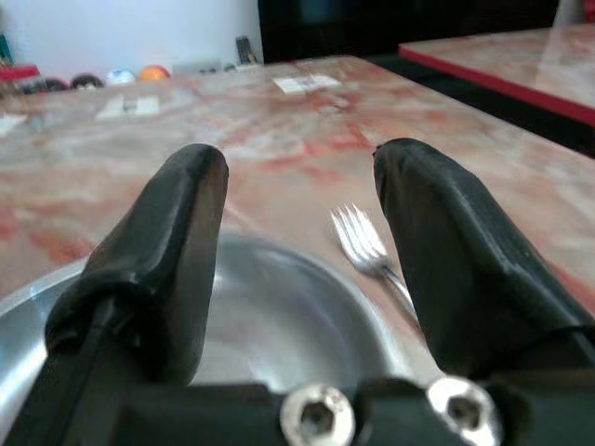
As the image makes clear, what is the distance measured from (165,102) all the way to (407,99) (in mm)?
396

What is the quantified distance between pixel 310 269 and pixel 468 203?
113mm

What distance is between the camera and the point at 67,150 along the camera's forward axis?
0.445m

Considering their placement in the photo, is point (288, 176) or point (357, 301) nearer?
point (357, 301)

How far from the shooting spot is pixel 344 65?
79.6cm

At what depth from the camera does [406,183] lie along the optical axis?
8.1cm

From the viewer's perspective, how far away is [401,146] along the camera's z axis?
8.8 cm

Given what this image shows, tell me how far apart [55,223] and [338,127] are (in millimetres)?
300

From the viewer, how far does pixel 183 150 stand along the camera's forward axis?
85mm

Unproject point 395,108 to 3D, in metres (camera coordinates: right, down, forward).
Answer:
(0.131, -0.145, 0.496)

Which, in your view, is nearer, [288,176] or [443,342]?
[443,342]

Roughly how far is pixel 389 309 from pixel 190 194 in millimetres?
132

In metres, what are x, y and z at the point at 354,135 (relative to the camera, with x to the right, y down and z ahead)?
(0.064, -0.091, 0.412)

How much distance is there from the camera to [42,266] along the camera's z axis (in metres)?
0.238

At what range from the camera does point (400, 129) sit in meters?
0.418

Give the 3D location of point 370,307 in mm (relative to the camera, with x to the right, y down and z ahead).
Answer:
(31, 37, 158)

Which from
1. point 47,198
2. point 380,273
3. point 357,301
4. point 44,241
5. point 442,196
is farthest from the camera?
point 47,198

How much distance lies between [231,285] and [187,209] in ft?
0.408

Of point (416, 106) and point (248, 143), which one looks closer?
point (248, 143)

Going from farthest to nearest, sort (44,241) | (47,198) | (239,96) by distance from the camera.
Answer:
1. (239,96)
2. (47,198)
3. (44,241)

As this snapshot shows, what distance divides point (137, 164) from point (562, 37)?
1001 mm

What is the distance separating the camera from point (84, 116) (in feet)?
1.966

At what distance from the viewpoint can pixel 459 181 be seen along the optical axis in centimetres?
6.8
